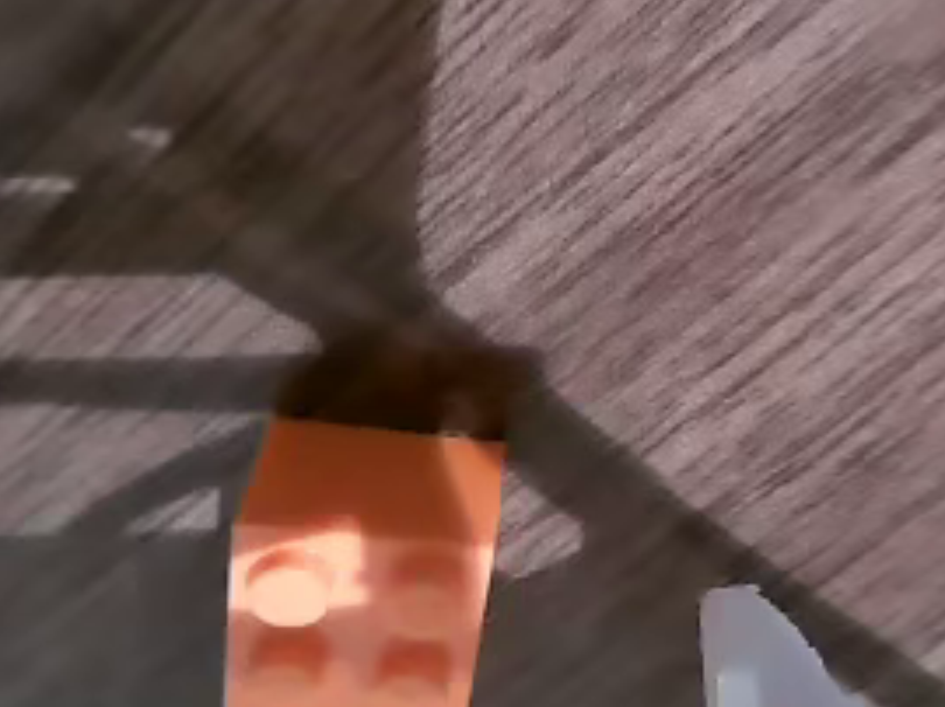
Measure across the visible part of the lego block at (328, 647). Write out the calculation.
Physical size: about 1.7 cm
Opposite edges: (229, 638), (473, 661)
Size in pixels = sqrt((473 - 229)^2 + (661 - 638)^2) = 245 px
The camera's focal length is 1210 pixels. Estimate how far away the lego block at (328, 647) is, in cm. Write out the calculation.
Distance = focal length * physical size / size in pixels = 1210 * 1.7 / 245 = 8.4 cm
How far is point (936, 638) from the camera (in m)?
0.102
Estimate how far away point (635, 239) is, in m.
0.086
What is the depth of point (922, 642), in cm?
10.3
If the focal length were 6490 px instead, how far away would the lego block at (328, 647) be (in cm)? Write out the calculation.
Distance = focal length * physical size / size in pixels = 6490 * 1.7 / 245 = 45.0 cm
